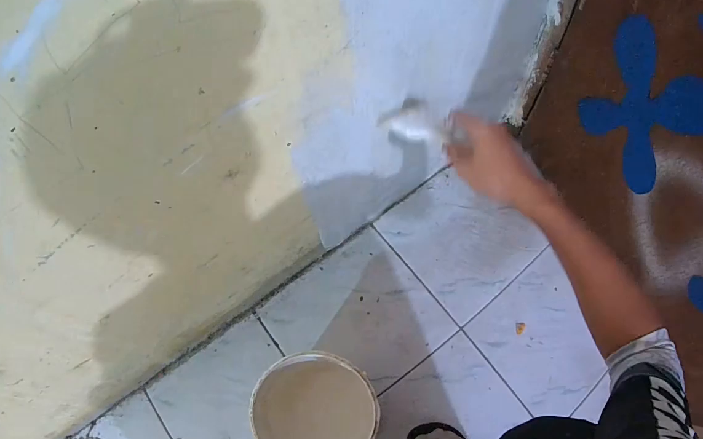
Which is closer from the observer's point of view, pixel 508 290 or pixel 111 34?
pixel 111 34

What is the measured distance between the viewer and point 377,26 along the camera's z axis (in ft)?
1.241

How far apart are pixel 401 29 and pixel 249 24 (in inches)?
7.89

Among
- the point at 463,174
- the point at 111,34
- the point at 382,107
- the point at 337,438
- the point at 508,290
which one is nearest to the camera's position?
the point at 111,34

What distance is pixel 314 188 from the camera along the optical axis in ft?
1.796

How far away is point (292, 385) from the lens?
55.3cm

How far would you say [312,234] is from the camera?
0.671 m

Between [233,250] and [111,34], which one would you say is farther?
[233,250]

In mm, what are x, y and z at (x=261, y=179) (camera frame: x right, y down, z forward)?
(-109, -49, 451)

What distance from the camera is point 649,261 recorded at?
549mm

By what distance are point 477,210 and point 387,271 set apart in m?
0.256

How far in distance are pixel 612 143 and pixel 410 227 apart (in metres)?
0.455

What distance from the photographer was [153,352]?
58.4 cm

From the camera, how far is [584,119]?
621 millimetres

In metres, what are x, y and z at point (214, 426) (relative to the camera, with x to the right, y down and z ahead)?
(-0.265, 0.398, 0.620)

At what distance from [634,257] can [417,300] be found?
456 mm

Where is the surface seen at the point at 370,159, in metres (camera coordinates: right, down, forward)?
(0.030, -0.095, 0.597)

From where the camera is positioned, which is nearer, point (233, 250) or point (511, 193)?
point (511, 193)

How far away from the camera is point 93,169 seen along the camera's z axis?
0.272 meters

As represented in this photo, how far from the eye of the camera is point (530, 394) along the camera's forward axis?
2.048 ft

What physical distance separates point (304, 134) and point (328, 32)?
0.135 meters

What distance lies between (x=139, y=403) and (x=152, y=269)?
0.446 meters

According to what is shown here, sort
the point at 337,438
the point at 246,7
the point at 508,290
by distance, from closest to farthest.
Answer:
the point at 246,7 → the point at 337,438 → the point at 508,290
